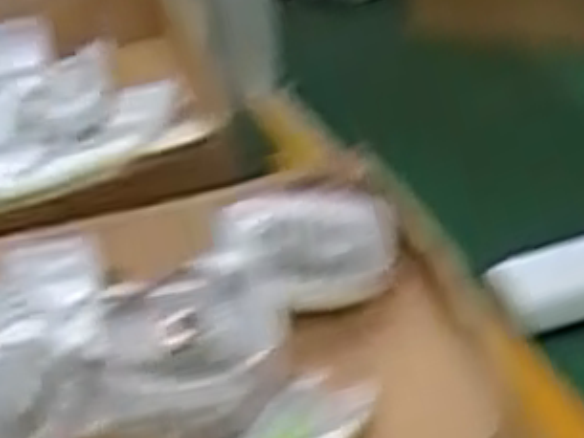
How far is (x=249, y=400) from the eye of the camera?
0.637m

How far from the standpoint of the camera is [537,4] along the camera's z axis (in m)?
1.073

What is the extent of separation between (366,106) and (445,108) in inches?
2.73

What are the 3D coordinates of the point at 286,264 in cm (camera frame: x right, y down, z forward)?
(-0.3, 2.3, 68.0)

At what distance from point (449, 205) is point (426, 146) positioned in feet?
0.178

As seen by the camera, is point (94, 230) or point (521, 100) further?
point (521, 100)

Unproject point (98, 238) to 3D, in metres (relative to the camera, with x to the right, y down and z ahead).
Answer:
(-0.108, 0.011, 0.772)

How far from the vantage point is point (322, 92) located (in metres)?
1.176

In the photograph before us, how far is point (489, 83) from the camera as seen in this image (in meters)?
1.116

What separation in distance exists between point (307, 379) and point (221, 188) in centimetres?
17.2

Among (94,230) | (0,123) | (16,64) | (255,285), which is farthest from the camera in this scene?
(16,64)

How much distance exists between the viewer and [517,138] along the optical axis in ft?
3.695

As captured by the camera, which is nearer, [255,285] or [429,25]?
[255,285]

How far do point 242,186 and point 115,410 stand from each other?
0.197m

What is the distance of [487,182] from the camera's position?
1145 millimetres

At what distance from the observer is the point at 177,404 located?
0.617 metres

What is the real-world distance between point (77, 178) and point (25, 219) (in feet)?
0.128

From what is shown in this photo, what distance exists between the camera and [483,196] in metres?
1.147

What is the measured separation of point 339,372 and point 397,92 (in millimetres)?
524

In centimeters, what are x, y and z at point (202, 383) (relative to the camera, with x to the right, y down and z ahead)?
(-4.0, 7.3, 61.4)

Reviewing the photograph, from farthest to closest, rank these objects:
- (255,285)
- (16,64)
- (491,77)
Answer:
(491,77), (16,64), (255,285)

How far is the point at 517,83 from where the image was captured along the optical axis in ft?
3.630

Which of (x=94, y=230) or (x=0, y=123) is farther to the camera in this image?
(x=0, y=123)
